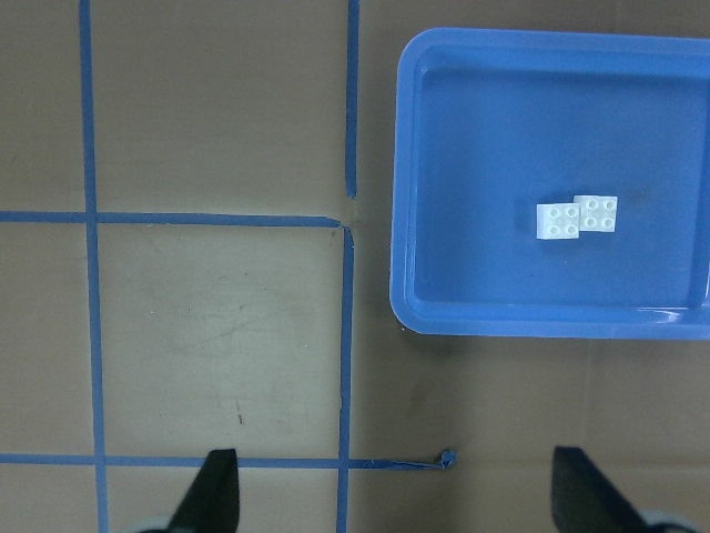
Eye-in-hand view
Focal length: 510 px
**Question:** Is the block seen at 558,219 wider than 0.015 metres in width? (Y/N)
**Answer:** Y.

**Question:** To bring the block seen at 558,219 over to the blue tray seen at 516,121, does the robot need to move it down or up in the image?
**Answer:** up

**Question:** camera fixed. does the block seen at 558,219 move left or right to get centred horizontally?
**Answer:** left

